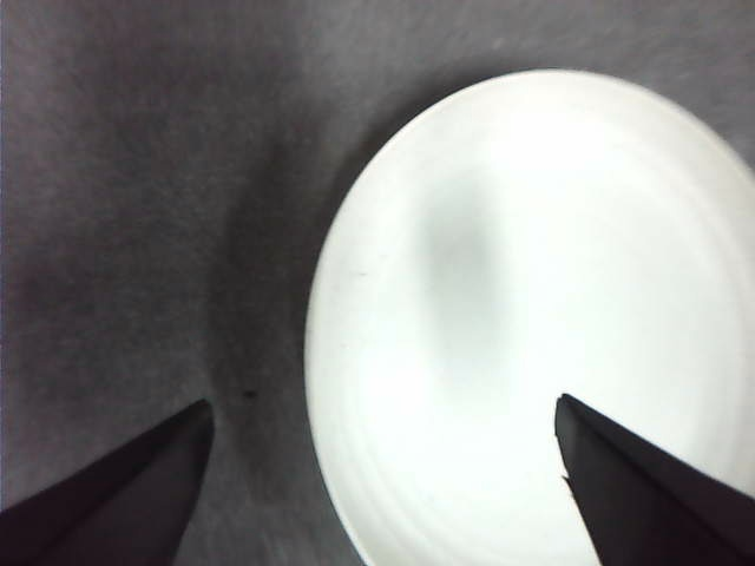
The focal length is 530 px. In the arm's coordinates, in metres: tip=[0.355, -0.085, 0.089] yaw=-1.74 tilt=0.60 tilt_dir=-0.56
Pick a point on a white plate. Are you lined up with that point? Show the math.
White plate: pixel (546, 238)
Going straight down, the gripper lands at: (348, 404)
Gap right in the image ≈ 0.082 m
Gap up in the image ≈ 0.064 m
Image right, in the arm's axes = (cos(yaw), sin(yaw)) = (cos(-1.74), sin(-1.74)) = (-0.168, -0.986)
Image up, in the arm's axes = (-sin(yaw), cos(yaw)) = (0.986, -0.168)
Move = gap right · image right + gap up · image up = 0.082 · (-0.168, -0.986) + 0.064 · (0.986, -0.168) = (0.049, -0.092) m
New position = tip + move = (0.355, -0.085) + (0.049, -0.092) = (0.404, -0.177) m
Distance to move = √(0.049² + (-0.092)²) = 0.104 m
Lined up (within 0.02 m)? 0.104 ≥ 0.02, so no
